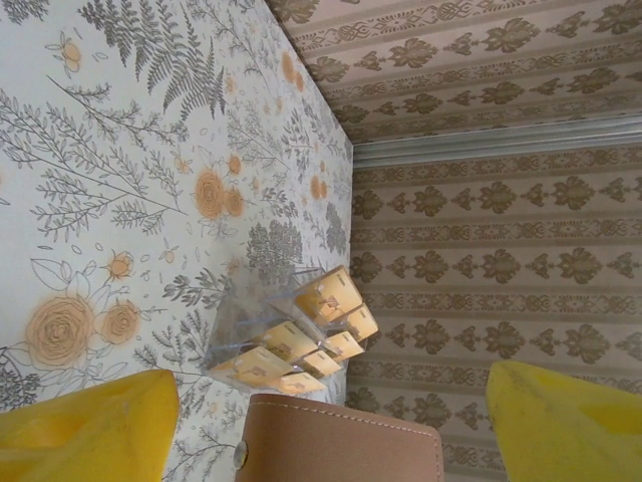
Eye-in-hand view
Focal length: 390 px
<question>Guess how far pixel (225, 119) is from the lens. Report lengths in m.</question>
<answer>Roughly 0.386 m.</answer>
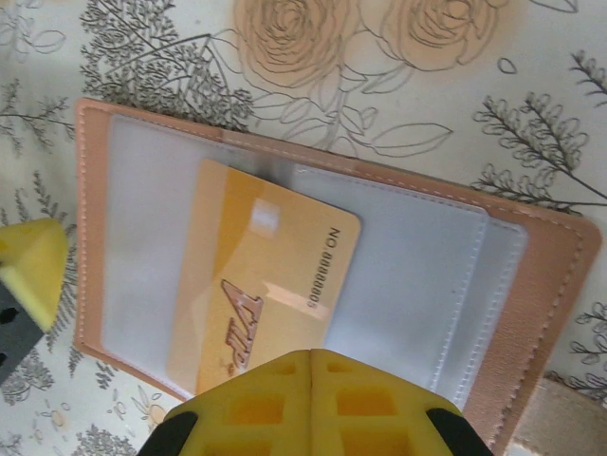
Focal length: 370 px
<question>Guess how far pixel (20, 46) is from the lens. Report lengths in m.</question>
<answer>Roughly 0.157 m.</answer>
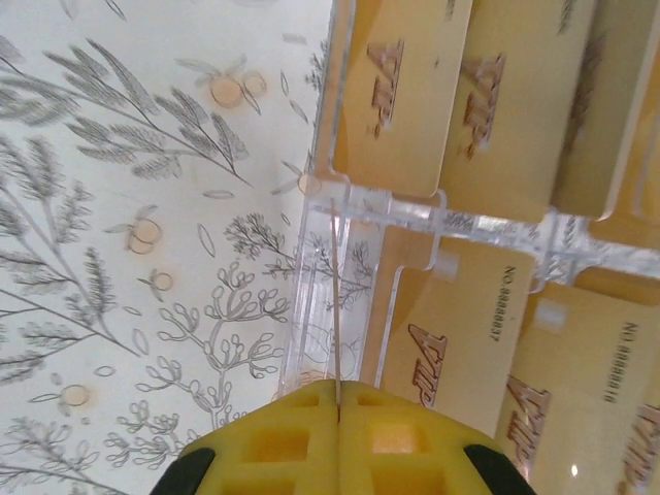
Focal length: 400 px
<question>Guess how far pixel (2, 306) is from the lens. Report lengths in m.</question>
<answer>Roughly 0.140 m.</answer>
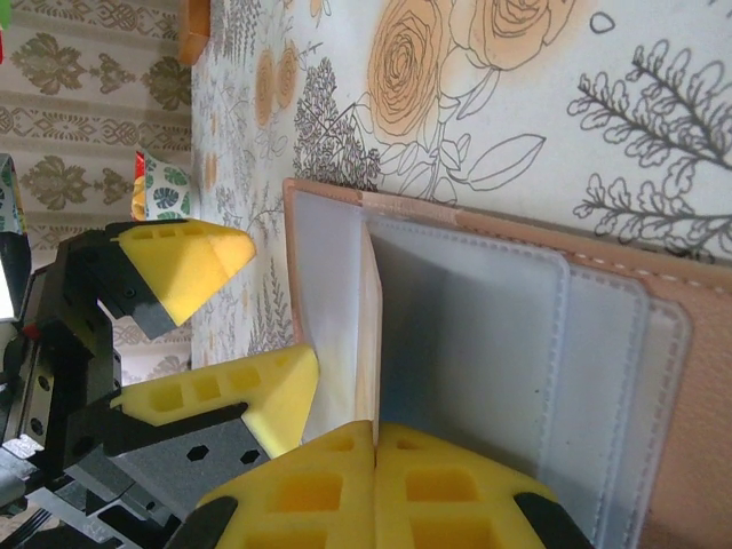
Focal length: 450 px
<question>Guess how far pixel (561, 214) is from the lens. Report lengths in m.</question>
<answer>Roughly 0.074 m.</answer>
